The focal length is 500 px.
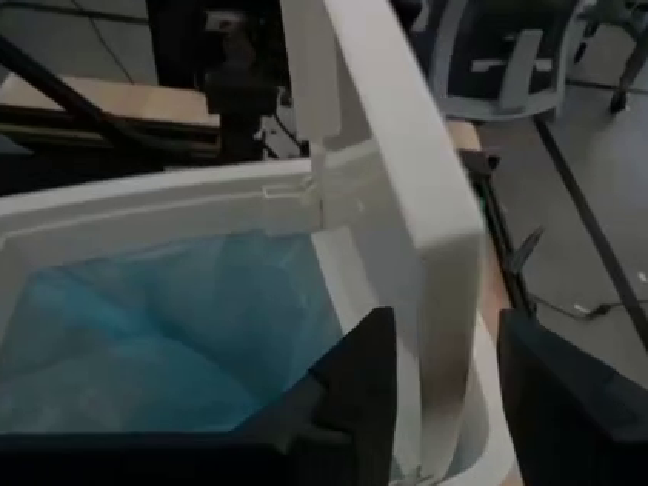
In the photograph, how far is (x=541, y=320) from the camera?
1649 mm

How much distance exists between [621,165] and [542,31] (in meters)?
1.30

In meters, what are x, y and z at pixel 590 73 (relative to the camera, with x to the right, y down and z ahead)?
(1.677, -1.078, 2.943)

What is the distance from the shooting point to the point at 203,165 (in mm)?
744

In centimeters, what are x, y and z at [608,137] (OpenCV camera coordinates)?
(155.3, -57.9, 253.7)

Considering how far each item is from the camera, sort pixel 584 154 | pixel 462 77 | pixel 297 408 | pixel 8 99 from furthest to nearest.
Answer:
pixel 584 154
pixel 462 77
pixel 8 99
pixel 297 408

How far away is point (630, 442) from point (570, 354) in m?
0.03

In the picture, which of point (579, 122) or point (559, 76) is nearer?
point (559, 76)

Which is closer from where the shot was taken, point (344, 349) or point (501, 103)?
point (344, 349)

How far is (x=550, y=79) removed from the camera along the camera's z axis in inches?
60.15

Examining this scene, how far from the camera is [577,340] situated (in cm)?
160.0

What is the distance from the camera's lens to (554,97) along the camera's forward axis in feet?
5.12

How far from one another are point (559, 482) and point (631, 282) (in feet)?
6.89

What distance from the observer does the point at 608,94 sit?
9.368ft

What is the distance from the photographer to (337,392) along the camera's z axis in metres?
0.07

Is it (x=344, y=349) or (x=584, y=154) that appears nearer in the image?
(x=344, y=349)

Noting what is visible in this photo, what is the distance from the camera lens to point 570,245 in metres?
1.92

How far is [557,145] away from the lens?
243.0 cm

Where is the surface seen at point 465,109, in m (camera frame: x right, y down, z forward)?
(0.440, -0.413, 1.505)

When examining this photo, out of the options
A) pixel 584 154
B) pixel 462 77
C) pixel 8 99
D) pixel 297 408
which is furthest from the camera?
pixel 584 154

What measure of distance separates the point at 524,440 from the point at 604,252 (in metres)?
2.15

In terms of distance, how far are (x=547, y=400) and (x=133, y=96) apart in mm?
870

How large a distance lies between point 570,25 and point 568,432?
171.9 centimetres
